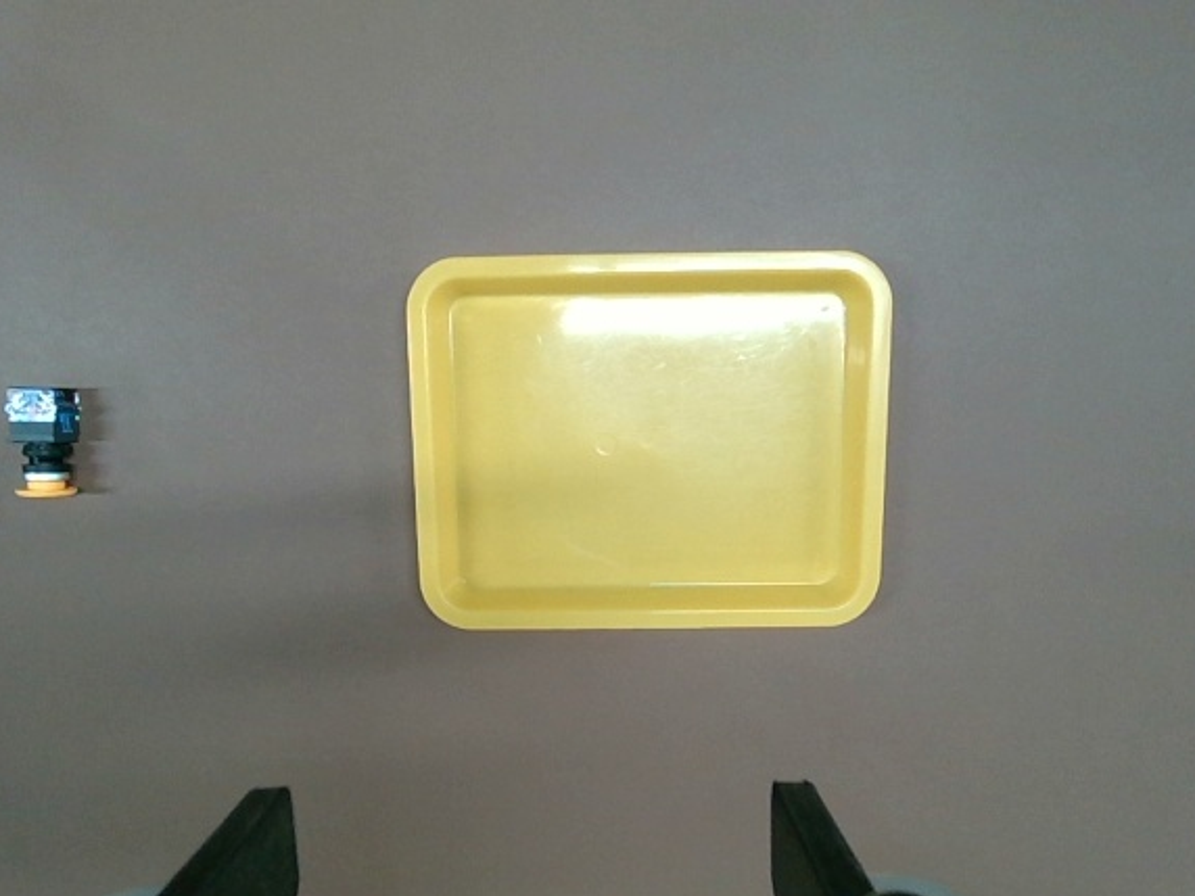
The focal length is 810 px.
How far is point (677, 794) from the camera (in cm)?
63.7
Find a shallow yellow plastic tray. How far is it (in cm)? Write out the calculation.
Pixel: (650, 429)
Opposite edges: (414, 444), (884, 438)
Apparent span = √((884 − 414)² + (444 − 438)²) = 470 px
True span ≈ 33.2 cm
Depth = focal length × true span / apparent span = 810 × 33.2 / 470 = 57.2 cm
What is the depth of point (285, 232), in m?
0.575
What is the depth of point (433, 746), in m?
0.637
